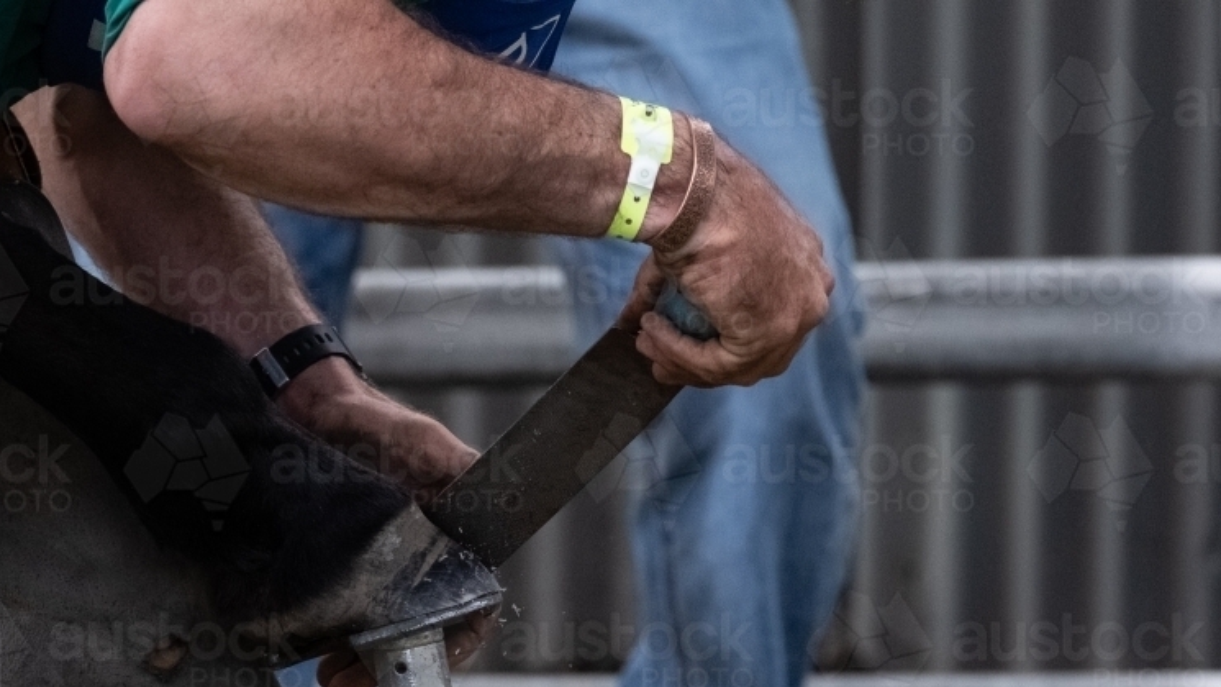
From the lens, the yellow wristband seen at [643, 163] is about 1.5 m away.
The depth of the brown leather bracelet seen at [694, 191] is 1.5 m.
